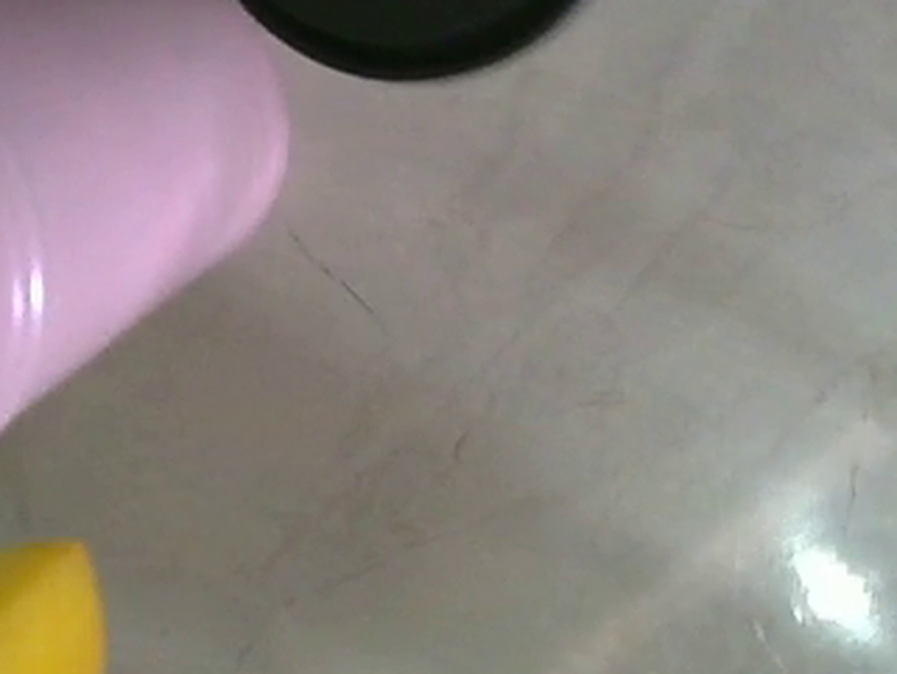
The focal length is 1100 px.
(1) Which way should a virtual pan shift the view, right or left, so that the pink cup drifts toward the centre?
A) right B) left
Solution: B
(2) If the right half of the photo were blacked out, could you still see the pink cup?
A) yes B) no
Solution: A
